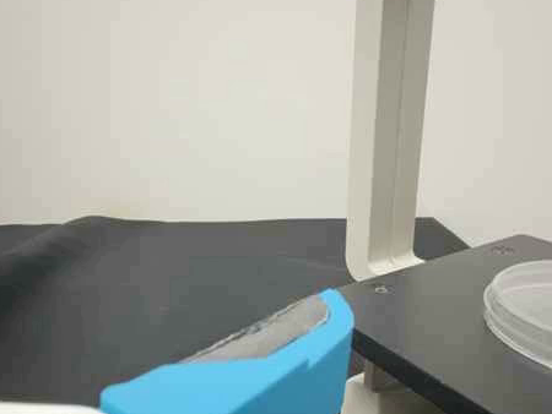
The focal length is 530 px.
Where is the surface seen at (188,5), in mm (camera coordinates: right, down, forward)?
(-148, -339, 924)

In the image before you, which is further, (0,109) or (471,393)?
(0,109)

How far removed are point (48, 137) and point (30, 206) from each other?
0.14 metres

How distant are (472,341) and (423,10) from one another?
18.8cm

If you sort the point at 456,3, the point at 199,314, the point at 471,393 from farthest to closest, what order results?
the point at 456,3
the point at 199,314
the point at 471,393

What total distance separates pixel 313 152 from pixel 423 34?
67.4 cm

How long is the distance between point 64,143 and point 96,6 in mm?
248

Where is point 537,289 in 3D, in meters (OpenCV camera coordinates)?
(0.132, 0.042, 0.272)

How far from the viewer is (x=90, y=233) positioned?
0.91m

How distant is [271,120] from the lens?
974 mm

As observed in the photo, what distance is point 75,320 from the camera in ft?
2.11

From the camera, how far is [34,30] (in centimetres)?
94.2

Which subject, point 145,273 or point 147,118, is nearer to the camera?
point 145,273

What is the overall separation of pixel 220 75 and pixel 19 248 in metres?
0.44

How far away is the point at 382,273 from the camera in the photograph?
1.098ft

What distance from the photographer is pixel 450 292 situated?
0.28 meters

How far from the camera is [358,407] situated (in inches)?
11.94

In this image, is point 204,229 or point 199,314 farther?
point 204,229

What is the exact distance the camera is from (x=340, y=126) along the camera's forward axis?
978 millimetres

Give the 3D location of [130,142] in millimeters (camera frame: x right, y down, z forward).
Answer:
(-268, -118, 991)

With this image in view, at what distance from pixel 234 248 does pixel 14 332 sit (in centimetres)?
36.8

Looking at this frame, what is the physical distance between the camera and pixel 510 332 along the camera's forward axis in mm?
233

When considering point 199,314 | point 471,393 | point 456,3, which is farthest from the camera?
point 456,3
